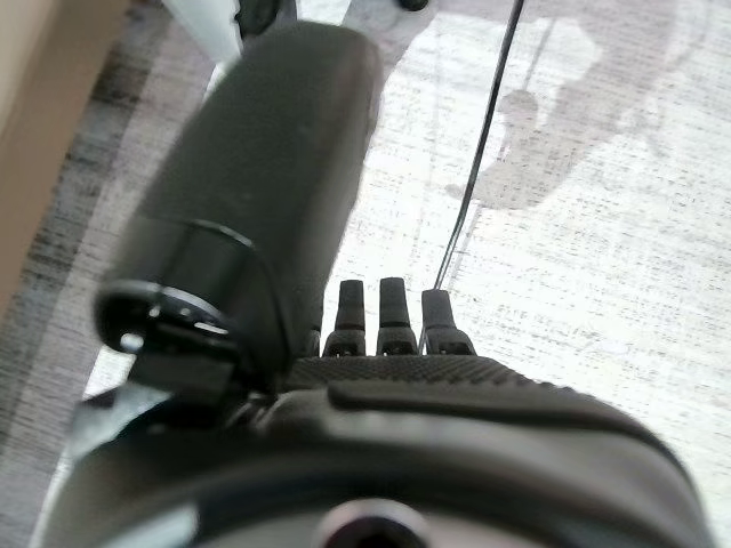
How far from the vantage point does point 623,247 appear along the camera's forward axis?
52.3 cm

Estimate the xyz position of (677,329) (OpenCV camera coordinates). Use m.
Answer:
(0.511, 0.088, 0.517)

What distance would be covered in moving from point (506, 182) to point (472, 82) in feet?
0.543

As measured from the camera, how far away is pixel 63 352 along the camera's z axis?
53.9 centimetres

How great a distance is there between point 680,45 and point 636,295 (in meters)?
0.397

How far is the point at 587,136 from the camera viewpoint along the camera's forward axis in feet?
1.740

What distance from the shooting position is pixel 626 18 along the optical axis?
0.531 meters

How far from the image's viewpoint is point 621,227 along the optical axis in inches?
20.61

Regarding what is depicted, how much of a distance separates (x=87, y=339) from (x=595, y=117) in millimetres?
856

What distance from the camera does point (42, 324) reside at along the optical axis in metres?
0.541

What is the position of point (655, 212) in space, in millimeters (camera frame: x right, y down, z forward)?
(477, -88, 520)

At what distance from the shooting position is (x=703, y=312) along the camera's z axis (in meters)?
0.514

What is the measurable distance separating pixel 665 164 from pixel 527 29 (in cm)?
29.6

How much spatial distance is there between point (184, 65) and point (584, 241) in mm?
673

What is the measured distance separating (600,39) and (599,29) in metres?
0.017

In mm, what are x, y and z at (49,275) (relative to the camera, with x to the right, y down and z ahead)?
(-454, 7, 542)

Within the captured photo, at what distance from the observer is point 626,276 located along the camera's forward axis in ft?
1.714

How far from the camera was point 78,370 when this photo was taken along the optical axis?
0.537 meters
